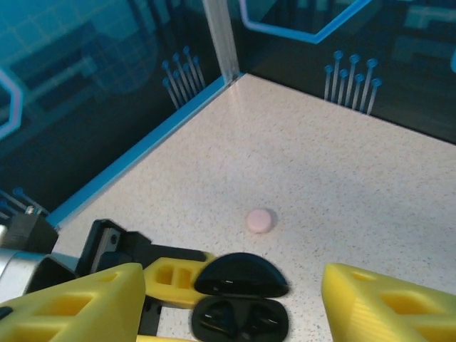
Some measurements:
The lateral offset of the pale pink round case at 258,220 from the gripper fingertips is 5.1 cm right.
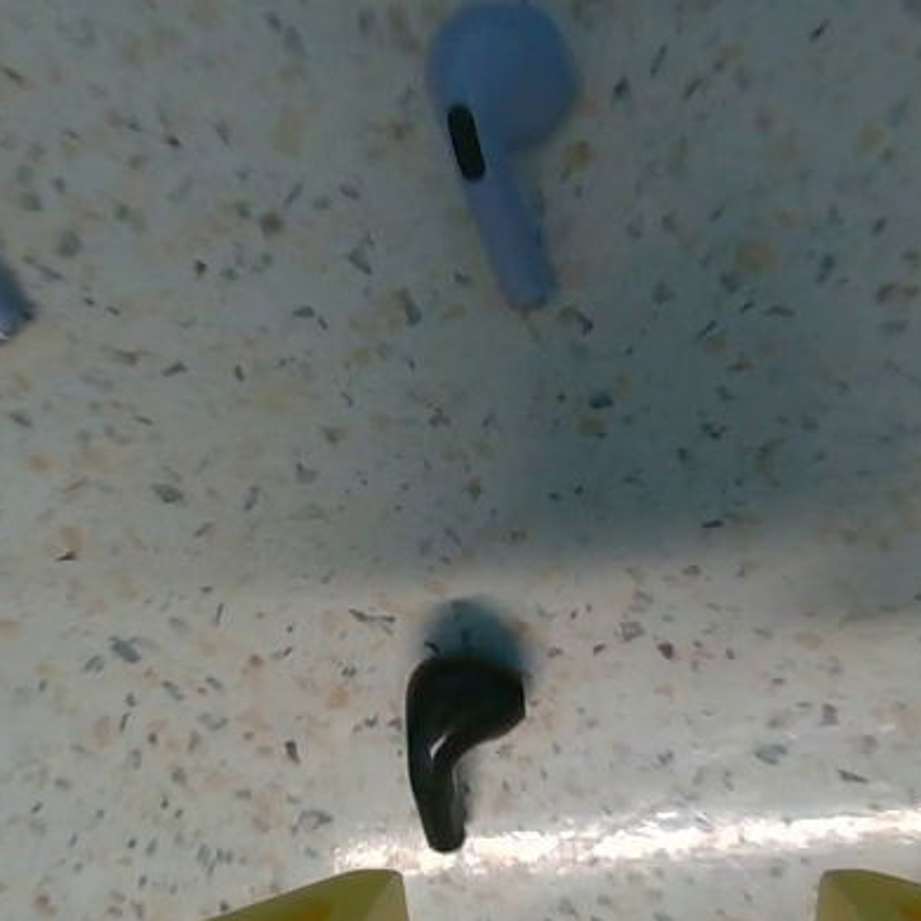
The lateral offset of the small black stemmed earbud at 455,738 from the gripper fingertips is 2.0 cm left.
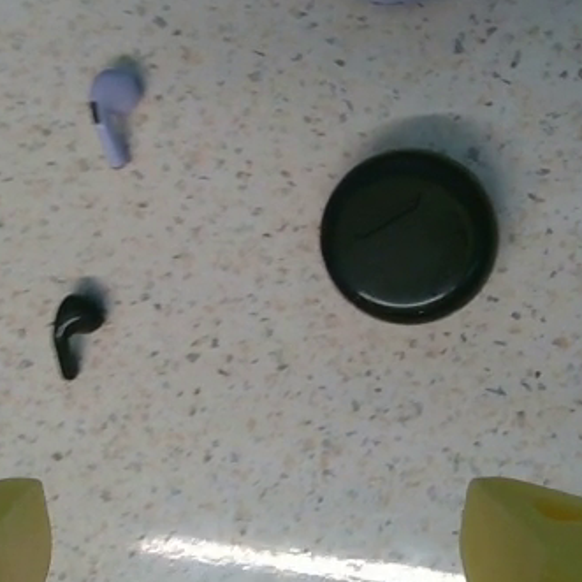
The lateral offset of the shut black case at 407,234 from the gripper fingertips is 4.2 cm right.
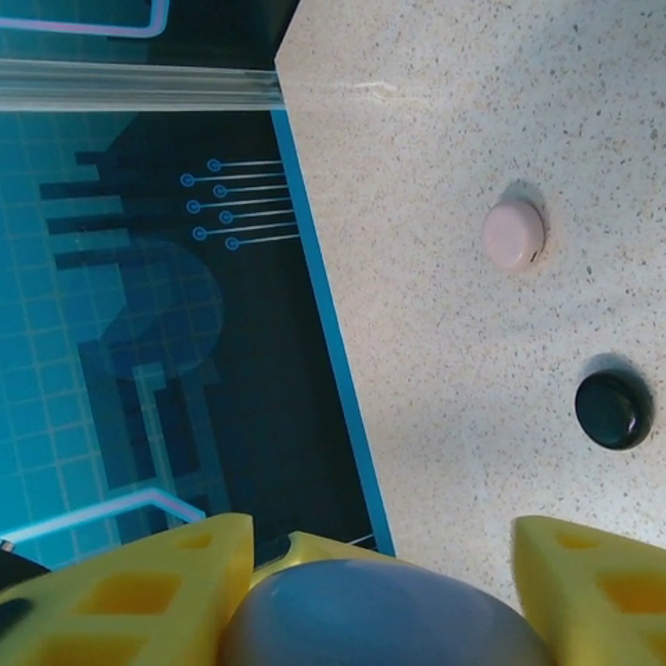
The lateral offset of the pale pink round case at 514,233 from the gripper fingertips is 8.8 cm right.
